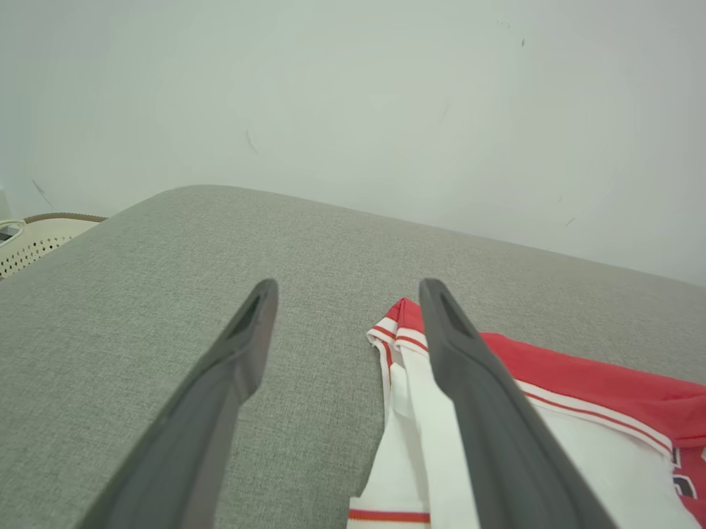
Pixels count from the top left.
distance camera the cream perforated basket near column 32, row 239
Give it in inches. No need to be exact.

approximately 26 inches

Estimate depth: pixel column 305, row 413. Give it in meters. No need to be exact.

approximately 0.20 meters

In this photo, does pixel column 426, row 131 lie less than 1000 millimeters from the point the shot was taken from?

yes

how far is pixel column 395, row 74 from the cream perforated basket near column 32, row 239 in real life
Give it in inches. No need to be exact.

approximately 29 inches

